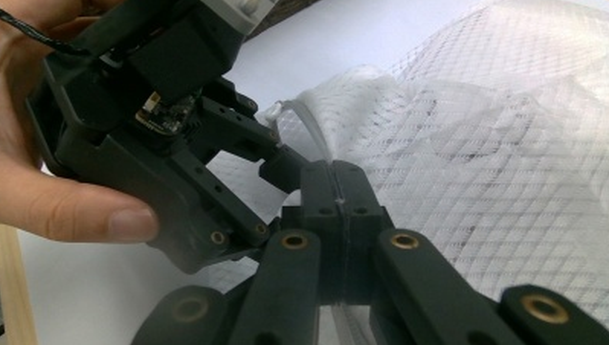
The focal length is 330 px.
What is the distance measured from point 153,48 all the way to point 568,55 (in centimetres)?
25.8

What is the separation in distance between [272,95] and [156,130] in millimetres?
204

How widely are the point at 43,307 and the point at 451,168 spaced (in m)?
0.271

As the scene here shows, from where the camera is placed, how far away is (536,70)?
0.217 meters

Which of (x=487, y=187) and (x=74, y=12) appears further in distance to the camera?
(x=487, y=187)

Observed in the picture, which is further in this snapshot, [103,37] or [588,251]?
[588,251]

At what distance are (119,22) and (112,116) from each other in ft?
0.082

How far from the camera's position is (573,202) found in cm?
17.1

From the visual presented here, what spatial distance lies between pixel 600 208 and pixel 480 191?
5.9cm

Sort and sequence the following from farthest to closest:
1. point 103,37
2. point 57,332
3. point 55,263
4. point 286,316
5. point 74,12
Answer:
point 55,263 > point 57,332 > point 74,12 > point 103,37 > point 286,316

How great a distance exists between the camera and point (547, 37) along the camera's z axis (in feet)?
0.767

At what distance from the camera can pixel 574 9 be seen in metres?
0.251

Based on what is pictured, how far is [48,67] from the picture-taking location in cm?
8.8

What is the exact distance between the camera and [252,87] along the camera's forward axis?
30.2cm

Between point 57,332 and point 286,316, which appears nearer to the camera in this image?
point 286,316

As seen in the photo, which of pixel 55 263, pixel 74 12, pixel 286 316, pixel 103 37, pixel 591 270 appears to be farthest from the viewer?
pixel 55 263

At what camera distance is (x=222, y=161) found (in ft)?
0.830

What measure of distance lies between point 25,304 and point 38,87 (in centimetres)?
20.2

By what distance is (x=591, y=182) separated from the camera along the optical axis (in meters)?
0.173

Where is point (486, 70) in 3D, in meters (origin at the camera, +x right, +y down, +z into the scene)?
(0.123, -0.069, 0.224)

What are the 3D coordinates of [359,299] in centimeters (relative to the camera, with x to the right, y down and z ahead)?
(1.7, 4.0, 10.5)

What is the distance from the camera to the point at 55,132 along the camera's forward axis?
9.5 cm

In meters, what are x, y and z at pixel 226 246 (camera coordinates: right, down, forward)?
(-0.023, 0.022, 0.099)
